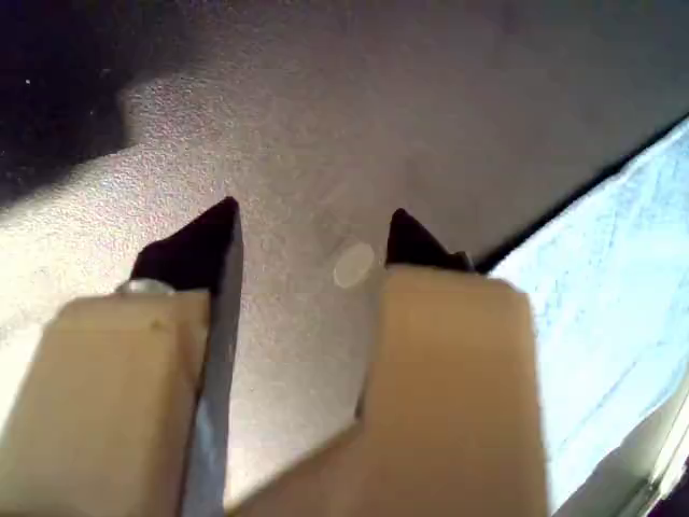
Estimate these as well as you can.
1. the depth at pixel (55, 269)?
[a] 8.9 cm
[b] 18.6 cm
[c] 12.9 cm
b
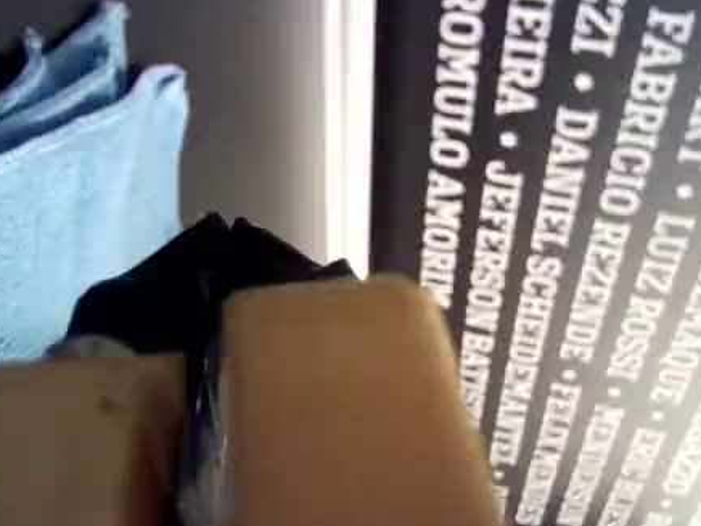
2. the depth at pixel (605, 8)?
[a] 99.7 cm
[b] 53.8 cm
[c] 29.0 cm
b
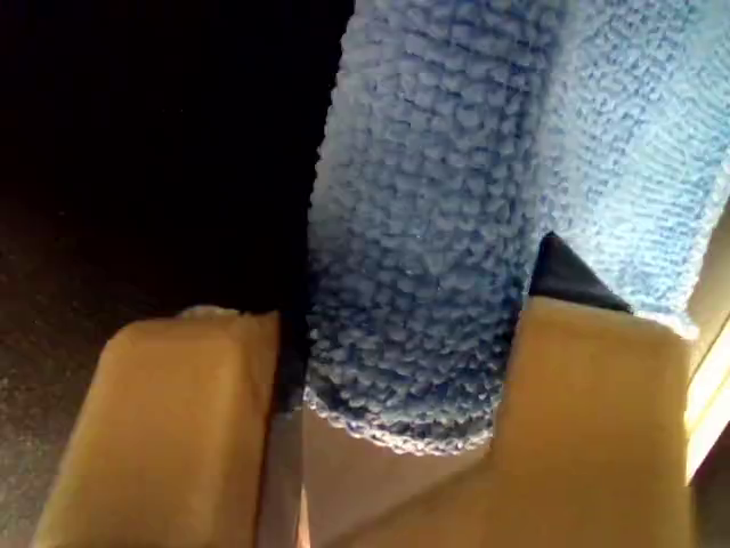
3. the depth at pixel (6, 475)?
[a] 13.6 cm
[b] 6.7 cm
a
